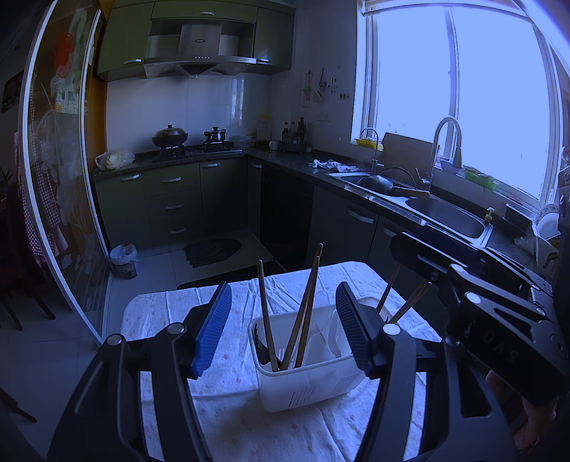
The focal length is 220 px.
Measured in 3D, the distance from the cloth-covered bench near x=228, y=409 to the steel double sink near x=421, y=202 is 105.8 cm.
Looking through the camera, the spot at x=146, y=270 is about 149.0 cm away.
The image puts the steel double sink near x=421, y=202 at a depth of 88.7 cm.
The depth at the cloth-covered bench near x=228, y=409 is 22.3 cm.
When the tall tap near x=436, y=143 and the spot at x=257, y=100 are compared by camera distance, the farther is the spot at x=257, y=100.
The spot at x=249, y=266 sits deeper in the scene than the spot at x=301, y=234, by 40.2 cm.
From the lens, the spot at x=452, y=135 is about 88.4 cm away.
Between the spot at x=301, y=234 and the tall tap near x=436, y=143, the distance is 90.3 cm.
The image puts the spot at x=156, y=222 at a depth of 156.8 cm.
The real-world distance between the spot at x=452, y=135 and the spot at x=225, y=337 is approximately 141.3 cm.
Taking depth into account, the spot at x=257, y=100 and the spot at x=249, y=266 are 174.1 cm apart.
